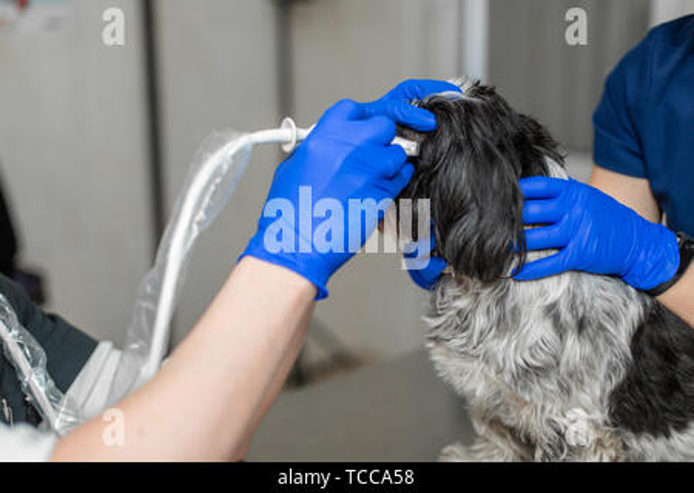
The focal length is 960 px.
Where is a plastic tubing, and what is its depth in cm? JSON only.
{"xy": [188, 217], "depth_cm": 76.9}
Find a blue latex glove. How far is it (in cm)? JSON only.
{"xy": [340, 181], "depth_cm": 83.6}
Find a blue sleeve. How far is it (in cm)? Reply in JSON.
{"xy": [623, 114], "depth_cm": 118.0}
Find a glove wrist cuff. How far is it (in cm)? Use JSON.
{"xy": [293, 264], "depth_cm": 77.7}
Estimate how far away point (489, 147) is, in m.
0.88
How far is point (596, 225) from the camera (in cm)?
94.8
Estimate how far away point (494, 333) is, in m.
0.96
